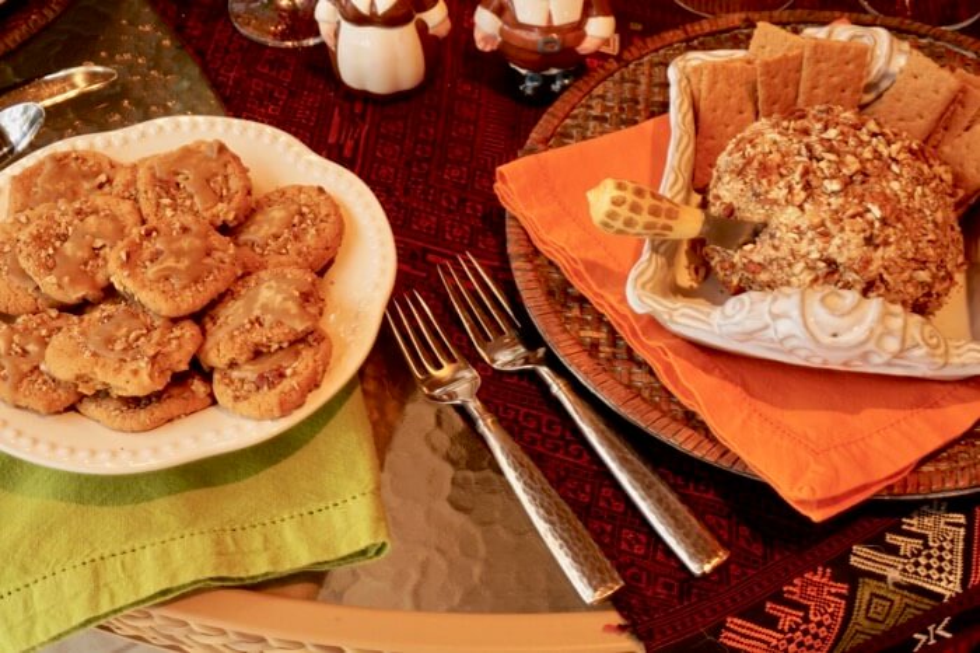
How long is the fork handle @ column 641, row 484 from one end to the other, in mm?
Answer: 114
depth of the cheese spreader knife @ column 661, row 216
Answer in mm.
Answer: 560
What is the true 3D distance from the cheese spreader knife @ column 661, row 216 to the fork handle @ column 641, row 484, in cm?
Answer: 11.9
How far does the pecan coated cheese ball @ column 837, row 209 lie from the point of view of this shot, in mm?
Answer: 584
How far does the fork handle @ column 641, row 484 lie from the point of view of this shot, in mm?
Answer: 598
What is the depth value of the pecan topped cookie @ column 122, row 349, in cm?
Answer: 55.9
